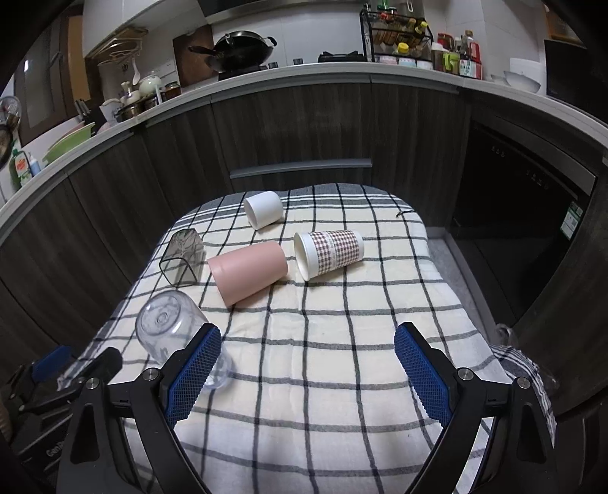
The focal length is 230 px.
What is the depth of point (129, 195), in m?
0.722
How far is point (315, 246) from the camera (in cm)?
31.2
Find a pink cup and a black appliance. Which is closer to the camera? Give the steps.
Pink cup: at (241, 271), depth ≈ 29.9 cm
Black appliance: at (497, 218), depth ≈ 58.3 cm
Depths: 29.9 < 58.3
Closer to the camera: pink cup
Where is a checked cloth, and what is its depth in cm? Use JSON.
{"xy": [317, 407], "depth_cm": 21.2}
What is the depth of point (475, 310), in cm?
74.6
